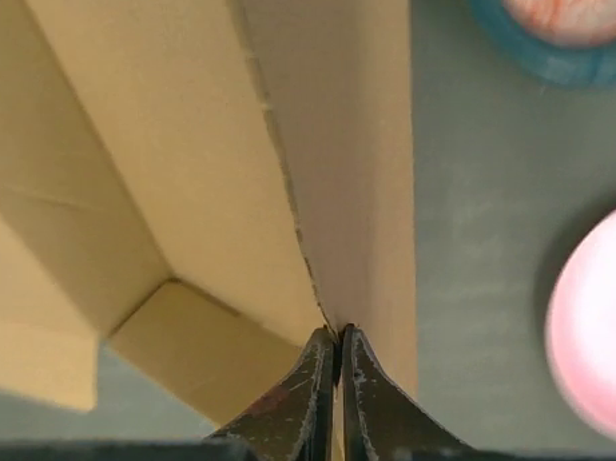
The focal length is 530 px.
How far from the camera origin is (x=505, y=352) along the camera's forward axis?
1.322ft

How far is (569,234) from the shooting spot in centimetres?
38.6

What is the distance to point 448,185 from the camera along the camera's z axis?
394mm

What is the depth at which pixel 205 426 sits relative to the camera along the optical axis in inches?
17.37

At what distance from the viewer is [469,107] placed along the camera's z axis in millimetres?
386

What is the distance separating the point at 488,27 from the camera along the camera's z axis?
12.09 inches

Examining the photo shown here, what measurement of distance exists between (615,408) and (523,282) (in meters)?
0.122

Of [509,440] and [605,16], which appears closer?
[605,16]

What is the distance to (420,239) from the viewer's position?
403 mm

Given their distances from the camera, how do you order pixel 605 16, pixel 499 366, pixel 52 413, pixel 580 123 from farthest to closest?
1. pixel 52 413
2. pixel 499 366
3. pixel 580 123
4. pixel 605 16

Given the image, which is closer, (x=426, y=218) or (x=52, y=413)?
(x=426, y=218)

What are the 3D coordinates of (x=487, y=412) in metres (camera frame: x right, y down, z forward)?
(0.147, 0.149, 0.410)

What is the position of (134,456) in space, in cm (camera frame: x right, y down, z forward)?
(-1.1, 1.4, 3.3)

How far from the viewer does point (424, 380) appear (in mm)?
415

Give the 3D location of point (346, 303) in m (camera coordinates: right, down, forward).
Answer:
(0.012, 0.022, 0.155)

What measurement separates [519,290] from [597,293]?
5.8 cm

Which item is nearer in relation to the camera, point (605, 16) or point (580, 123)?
point (605, 16)

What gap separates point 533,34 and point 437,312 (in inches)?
8.28

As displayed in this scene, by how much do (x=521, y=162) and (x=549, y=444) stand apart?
0.762ft

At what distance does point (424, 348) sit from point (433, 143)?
6.34 inches

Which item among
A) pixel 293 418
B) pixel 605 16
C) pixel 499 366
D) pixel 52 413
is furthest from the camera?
pixel 52 413

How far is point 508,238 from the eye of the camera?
1.289 feet

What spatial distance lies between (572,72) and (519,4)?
0.050 metres
